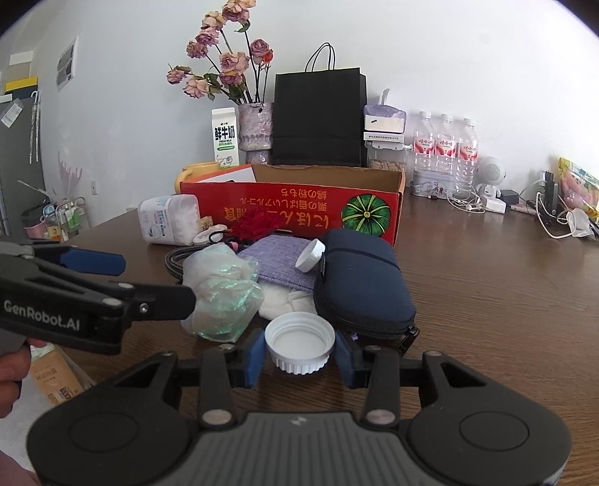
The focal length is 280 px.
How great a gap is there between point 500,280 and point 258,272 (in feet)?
0.869

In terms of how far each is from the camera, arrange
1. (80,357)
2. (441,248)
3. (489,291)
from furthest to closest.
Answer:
1. (441,248)
2. (489,291)
3. (80,357)

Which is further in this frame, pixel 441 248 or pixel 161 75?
pixel 161 75

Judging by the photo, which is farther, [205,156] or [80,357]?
[205,156]

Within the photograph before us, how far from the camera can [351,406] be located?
140 millimetres

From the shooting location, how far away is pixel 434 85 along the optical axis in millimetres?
584

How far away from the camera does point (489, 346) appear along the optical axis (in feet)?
0.562

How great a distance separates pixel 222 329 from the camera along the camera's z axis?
17.8cm

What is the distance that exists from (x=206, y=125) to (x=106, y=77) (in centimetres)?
88.3

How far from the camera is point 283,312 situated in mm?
203

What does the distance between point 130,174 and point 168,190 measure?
31.6cm

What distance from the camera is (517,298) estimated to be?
8.80 inches

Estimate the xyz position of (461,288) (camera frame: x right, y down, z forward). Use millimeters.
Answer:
(161, 19, 245)

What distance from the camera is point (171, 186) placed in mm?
1092

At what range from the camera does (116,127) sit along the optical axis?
107.9cm

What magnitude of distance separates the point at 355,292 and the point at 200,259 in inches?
4.19

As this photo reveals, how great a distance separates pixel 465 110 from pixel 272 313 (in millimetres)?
775

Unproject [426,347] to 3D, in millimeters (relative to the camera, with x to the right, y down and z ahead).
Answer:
(89, 55, 178)

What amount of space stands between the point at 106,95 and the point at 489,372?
180.0cm

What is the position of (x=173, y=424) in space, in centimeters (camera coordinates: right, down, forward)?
(-2.8, 3.4, 5.0)

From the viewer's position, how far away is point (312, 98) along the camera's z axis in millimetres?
646

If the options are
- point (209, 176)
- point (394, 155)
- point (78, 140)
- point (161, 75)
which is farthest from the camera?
point (78, 140)

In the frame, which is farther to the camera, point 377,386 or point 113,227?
point 113,227
